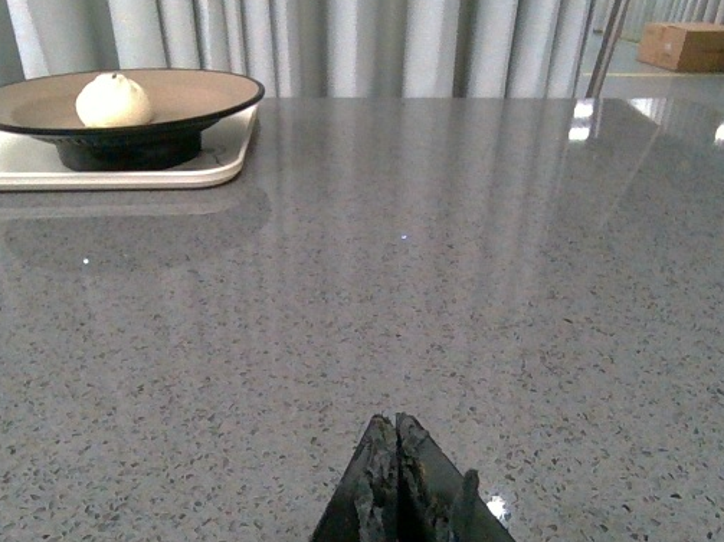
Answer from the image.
I'd like the distance from the camera to the point at column 393, row 236.
[A] 70.7 centimetres [B] 17.6 centimetres [C] 35.3 centimetres [D] 8.8 centimetres
[C] 35.3 centimetres

Could you tell me how far apart the point at column 353, row 519 and the bun at column 112, row 101 really are?
[A] 67.4 centimetres [B] 44.2 centimetres
[B] 44.2 centimetres

Need to know if the bun at column 112, row 101 is further from the camera than the point at column 243, row 130.
[A] No [B] Yes
[A] No

Estimate the camera's range to the point at column 172, row 406.
[A] 21.0 centimetres [B] 13.0 centimetres
[A] 21.0 centimetres

How far is the point at column 482, row 252 beyond the point at column 353, row 519 as seen from the camera?
[A] 26.5 centimetres [B] 48.3 centimetres
[A] 26.5 centimetres

Between the point at column 172, row 406 and the point at column 243, row 130, what's the distance?
[A] 37.4 centimetres [B] 70.8 centimetres
[A] 37.4 centimetres

How far is the point at column 29, row 266 from me, looking through this camera?
[A] 64.9 centimetres [B] 14.4 centimetres [C] 30.6 centimetres
[C] 30.6 centimetres

What's the distance to the point at column 66, row 150 from the camera position?
[A] 43.1 centimetres [B] 85.2 centimetres [C] 168.1 centimetres [D] 21.9 centimetres
[A] 43.1 centimetres

